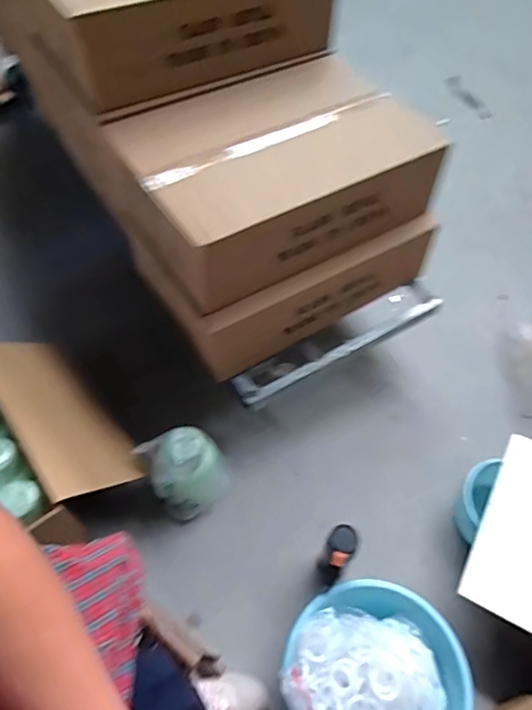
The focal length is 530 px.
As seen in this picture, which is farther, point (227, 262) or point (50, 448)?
point (50, 448)

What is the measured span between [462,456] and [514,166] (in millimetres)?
1287

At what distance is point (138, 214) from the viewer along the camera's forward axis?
1.051 meters

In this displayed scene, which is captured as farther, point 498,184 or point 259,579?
point 498,184

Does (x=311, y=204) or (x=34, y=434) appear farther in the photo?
(x=34, y=434)

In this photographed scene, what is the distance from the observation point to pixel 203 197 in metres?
0.995

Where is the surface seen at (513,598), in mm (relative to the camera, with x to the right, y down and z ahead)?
(504, 496, 1087)

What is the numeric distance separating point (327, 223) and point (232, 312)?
0.871 feet

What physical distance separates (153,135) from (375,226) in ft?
1.666

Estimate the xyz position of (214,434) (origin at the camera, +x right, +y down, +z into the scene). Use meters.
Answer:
(-0.134, 0.203, 1.382)

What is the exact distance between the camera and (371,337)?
1281 millimetres

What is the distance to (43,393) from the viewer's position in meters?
1.307

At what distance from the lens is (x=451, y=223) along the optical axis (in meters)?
2.144

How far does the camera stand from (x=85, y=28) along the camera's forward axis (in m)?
0.972

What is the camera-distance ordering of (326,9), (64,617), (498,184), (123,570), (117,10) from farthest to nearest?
(498,184)
(326,9)
(117,10)
(123,570)
(64,617)

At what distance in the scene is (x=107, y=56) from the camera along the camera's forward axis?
1051mm

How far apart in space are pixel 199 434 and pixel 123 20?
31.56 inches

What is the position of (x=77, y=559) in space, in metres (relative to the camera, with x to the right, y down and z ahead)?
(-0.203, 0.220, 0.582)

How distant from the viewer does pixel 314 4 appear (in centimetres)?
116.5

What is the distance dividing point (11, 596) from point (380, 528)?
1.107 m

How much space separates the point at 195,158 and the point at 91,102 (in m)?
0.394

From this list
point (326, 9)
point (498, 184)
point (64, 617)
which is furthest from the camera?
point (498, 184)

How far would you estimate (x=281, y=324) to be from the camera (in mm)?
1171
